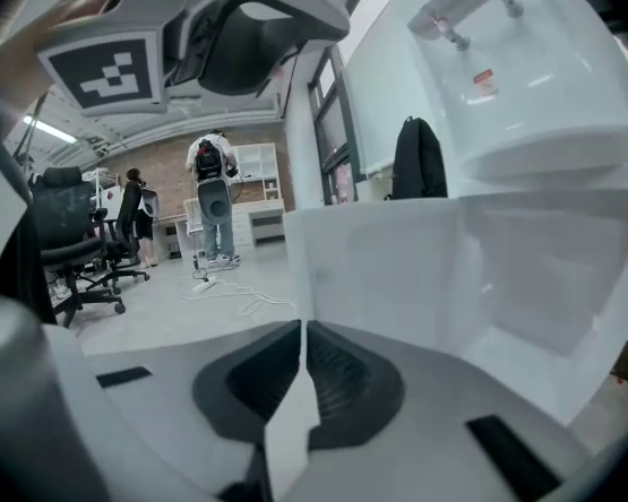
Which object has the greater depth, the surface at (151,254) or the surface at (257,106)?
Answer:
the surface at (257,106)
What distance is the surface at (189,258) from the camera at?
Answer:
approx. 2.42 metres
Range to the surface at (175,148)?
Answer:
approx. 2.52 metres
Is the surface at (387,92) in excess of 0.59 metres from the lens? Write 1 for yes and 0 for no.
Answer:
1
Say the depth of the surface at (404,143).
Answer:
approx. 0.77 metres
